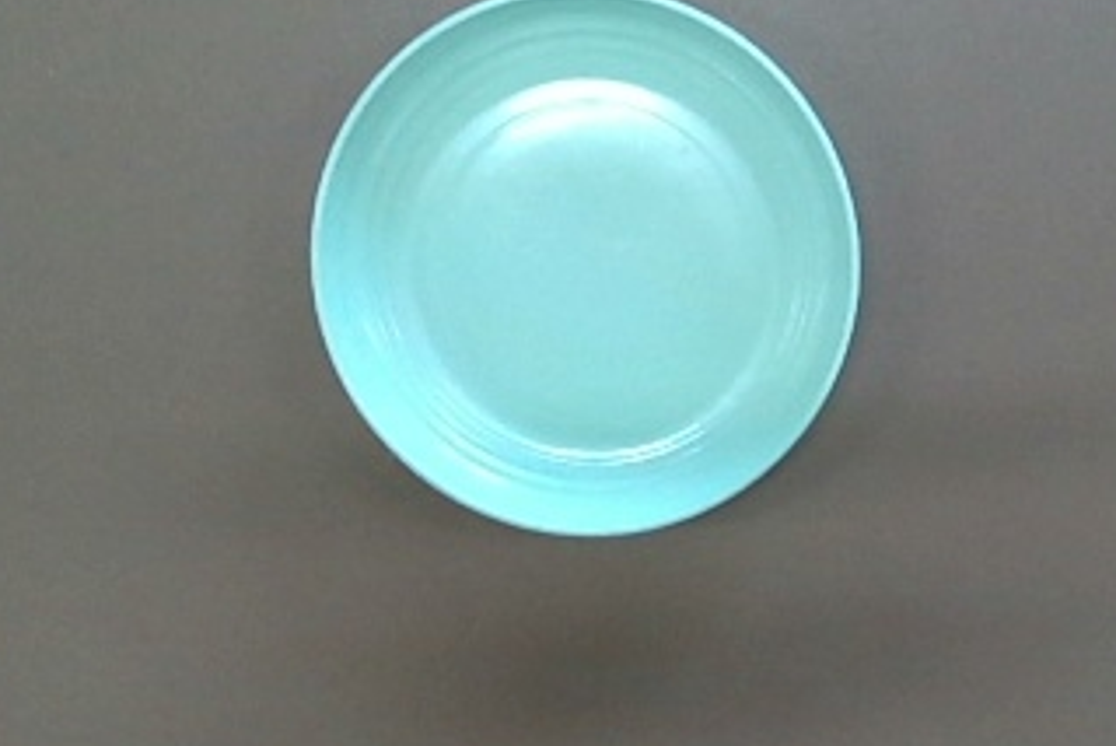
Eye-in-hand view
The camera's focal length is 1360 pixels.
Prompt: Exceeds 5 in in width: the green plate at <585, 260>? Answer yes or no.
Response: Yes

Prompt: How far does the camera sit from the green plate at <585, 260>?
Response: 20.0 in

